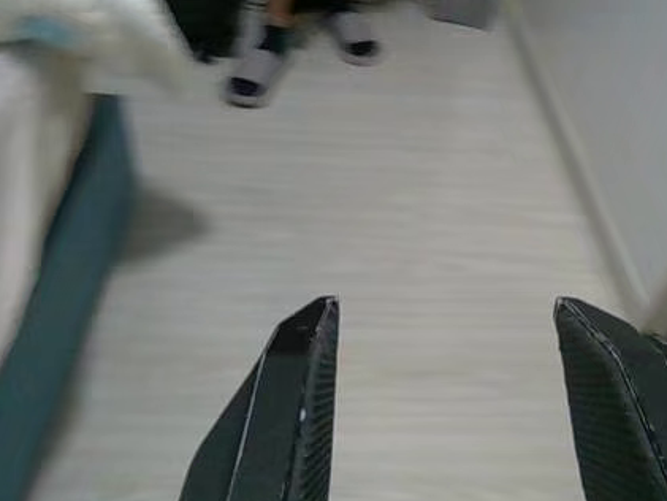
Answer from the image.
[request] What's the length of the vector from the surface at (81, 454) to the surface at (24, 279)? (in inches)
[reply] 12.2in
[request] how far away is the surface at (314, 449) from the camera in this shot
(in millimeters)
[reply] 83mm
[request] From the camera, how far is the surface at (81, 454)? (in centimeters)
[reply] 94.9cm
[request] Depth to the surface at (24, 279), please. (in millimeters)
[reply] 770mm
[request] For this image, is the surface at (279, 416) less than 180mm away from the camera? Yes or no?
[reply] yes
